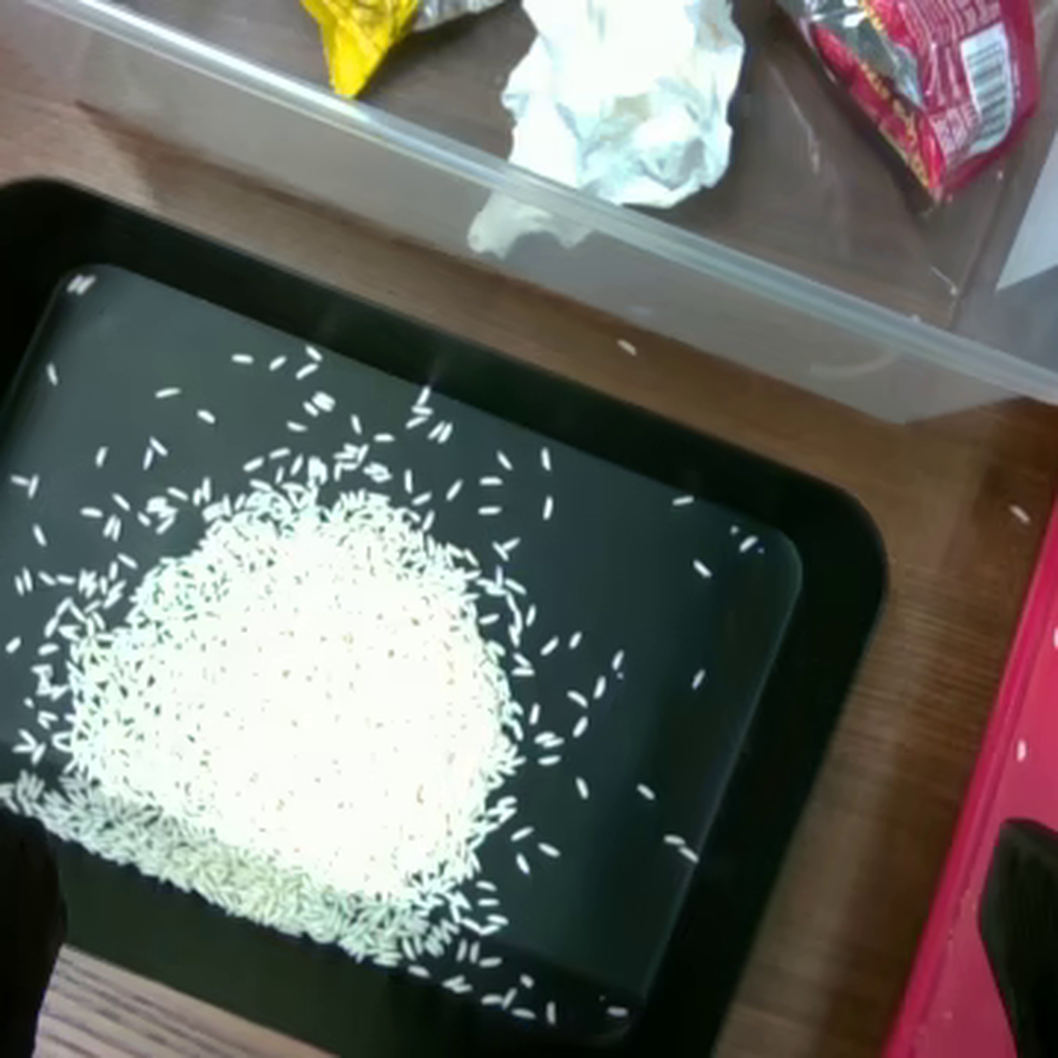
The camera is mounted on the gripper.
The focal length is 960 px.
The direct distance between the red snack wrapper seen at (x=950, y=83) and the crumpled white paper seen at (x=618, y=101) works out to 89 millimeters.
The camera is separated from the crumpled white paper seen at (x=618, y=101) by 264 millimeters.
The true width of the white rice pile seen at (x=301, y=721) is 131 millimeters.
